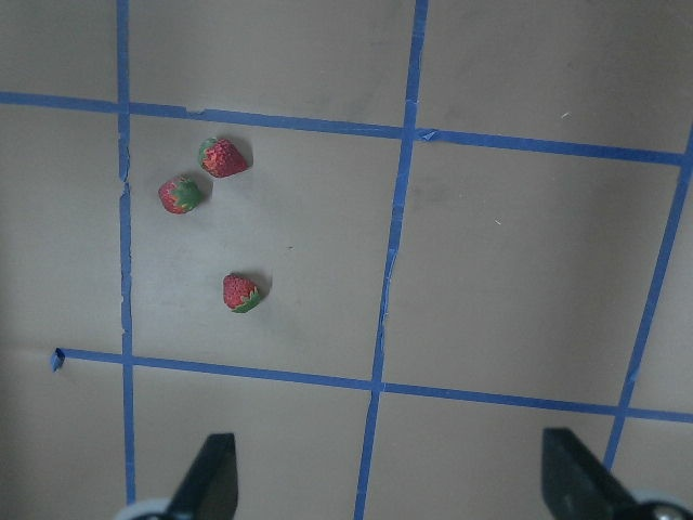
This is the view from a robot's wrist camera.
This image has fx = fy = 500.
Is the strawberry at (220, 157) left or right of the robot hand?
Left.

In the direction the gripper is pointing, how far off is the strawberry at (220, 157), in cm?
26.0 centimetres.

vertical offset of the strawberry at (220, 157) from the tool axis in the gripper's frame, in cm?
11.6 centimetres up.

